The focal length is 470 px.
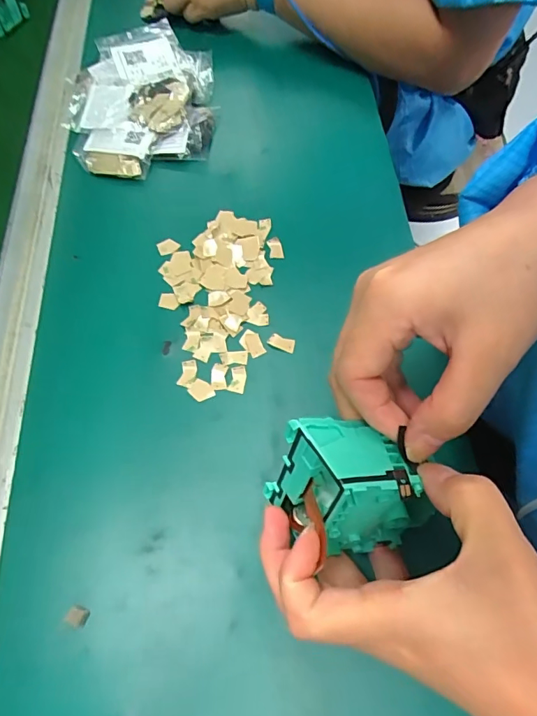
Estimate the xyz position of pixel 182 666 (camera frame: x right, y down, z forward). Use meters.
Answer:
(-0.047, 0.167, 0.256)

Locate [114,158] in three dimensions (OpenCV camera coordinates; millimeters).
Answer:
(-138, -179, 424)

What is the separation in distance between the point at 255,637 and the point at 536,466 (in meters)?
0.174

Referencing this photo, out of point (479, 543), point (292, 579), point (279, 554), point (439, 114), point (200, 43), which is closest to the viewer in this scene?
point (479, 543)

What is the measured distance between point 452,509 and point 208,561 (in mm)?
154

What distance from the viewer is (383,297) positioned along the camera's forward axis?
0.657 ft

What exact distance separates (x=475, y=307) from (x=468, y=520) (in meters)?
0.086

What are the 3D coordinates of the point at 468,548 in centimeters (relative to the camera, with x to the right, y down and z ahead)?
(7.8, 7.4, 18.3)

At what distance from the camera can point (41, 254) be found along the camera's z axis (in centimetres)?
38.1

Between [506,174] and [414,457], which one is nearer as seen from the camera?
[414,457]

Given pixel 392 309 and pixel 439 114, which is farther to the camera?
pixel 439 114

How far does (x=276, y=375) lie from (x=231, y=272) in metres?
0.097

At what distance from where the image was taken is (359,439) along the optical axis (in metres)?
0.224

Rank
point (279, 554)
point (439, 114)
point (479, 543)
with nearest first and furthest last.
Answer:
point (479, 543)
point (279, 554)
point (439, 114)

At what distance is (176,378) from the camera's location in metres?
0.337

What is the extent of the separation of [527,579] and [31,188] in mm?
449

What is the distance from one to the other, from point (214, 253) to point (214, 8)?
0.323 meters

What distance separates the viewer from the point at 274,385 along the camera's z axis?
33.6 cm

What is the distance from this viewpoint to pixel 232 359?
0.346 m

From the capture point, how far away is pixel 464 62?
0.448 metres

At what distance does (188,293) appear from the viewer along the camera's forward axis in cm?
37.1

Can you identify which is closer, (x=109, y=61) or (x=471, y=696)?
(x=471, y=696)

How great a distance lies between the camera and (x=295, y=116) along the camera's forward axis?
51.3cm
